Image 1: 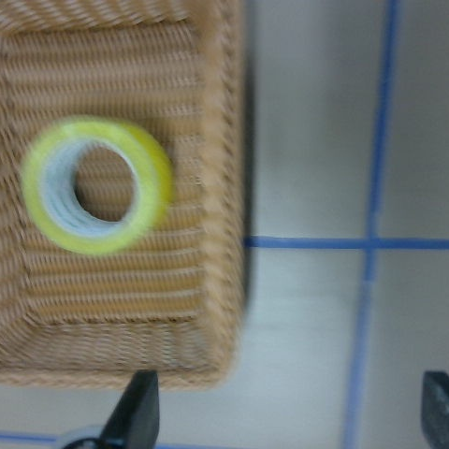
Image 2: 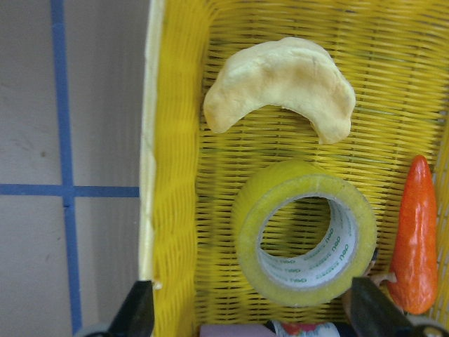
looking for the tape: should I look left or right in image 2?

right

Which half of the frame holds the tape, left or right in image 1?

left

